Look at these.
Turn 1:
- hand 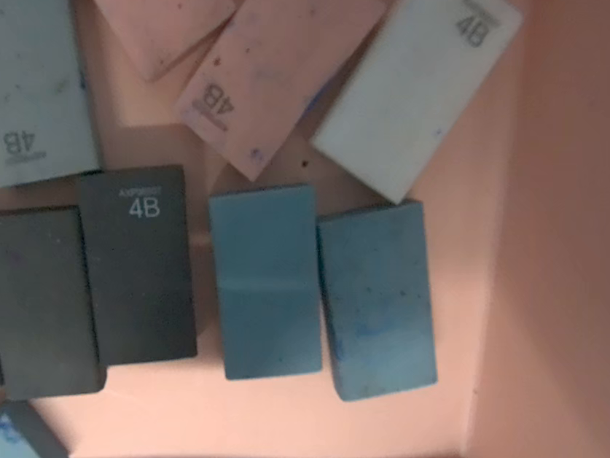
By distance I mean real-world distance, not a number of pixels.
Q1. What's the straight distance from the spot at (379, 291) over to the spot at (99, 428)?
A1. 8.6 centimeters

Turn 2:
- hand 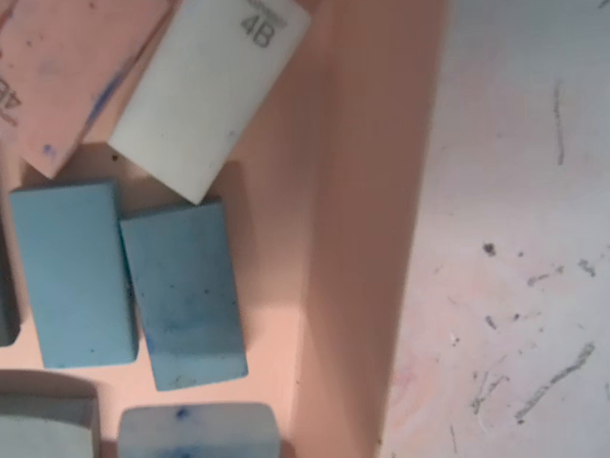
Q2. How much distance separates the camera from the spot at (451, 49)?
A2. 12.8 centimeters

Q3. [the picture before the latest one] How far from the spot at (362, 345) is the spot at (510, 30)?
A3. 7.3 centimeters

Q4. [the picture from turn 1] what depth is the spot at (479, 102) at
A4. 13.5 centimeters

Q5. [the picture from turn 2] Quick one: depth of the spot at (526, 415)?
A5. 16.3 centimeters

